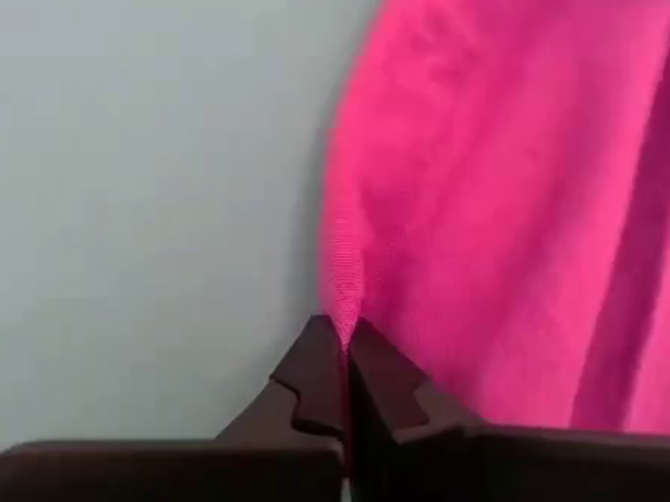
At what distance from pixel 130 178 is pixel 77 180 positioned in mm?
14

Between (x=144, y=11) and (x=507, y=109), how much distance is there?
118mm

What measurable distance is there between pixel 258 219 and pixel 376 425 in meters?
0.082

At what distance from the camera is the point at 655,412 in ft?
0.457

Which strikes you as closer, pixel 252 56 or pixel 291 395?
pixel 291 395

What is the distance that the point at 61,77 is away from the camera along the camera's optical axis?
0.452 feet

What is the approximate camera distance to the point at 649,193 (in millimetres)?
159

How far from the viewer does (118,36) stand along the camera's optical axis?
0.147 m

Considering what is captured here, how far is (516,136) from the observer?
0.148 metres

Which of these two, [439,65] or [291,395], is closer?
[291,395]

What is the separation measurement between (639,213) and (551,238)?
3.5 centimetres

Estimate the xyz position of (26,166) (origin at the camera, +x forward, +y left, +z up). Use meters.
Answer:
(0.127, 0.086, 0.024)

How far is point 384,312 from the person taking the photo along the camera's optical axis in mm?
134

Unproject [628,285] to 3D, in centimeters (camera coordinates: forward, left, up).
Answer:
(14.6, -8.1, -1.0)

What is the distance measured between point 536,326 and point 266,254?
2.91 inches

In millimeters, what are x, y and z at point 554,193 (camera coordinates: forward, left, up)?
(146, -61, 16)

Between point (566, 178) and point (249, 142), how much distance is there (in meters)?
0.092

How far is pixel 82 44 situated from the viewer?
14.2 cm

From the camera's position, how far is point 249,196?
0.140m

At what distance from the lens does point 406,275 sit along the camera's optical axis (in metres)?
0.137
